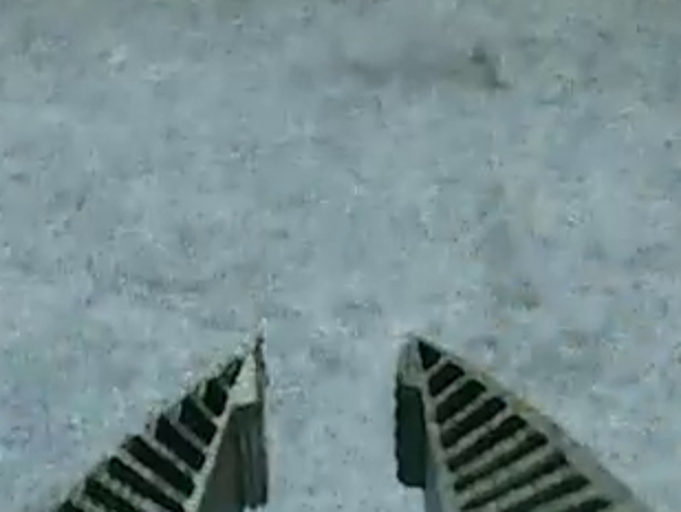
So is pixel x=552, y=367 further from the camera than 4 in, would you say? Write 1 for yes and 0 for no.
1

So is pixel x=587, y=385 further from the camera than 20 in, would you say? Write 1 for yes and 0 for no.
0

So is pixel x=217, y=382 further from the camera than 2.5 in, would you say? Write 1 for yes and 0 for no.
1

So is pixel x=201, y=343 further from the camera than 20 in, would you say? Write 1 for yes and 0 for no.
0

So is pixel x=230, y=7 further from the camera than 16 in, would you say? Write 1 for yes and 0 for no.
0

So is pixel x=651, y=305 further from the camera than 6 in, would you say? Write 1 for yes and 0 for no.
1

